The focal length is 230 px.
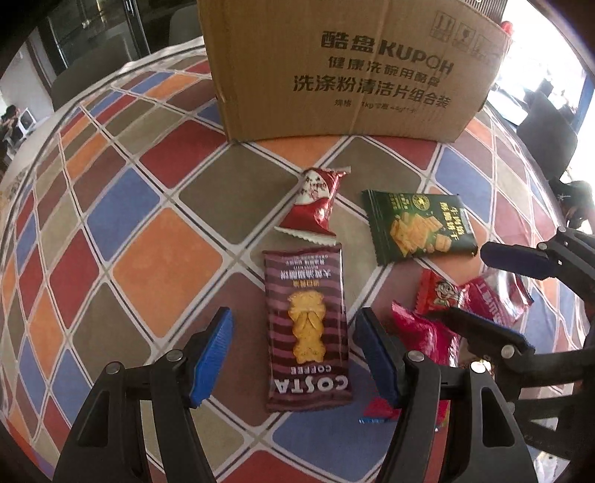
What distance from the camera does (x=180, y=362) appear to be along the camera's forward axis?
70mm

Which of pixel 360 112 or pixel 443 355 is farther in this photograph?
pixel 360 112

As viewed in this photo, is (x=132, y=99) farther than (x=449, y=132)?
Yes

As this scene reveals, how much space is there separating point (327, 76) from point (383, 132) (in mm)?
79

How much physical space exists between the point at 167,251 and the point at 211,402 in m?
0.098

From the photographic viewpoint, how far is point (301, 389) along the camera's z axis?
102 mm

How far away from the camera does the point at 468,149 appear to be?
0.185 meters

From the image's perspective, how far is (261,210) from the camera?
0.477 ft

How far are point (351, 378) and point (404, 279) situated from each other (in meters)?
0.067

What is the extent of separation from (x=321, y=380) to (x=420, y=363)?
5.4 centimetres

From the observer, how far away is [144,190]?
0.152 meters

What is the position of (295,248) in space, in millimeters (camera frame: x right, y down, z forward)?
(0, -2, 136)

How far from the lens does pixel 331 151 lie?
6.56 inches

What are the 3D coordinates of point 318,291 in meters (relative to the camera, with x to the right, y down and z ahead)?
(0.012, 0.020, 0.118)

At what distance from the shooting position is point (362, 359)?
4.47 inches

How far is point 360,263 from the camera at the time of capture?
0.439 feet

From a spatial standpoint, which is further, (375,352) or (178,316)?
(178,316)

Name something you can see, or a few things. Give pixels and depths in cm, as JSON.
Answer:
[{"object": "Costa biscuit pack", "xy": [306, 326], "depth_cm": 11.1}]
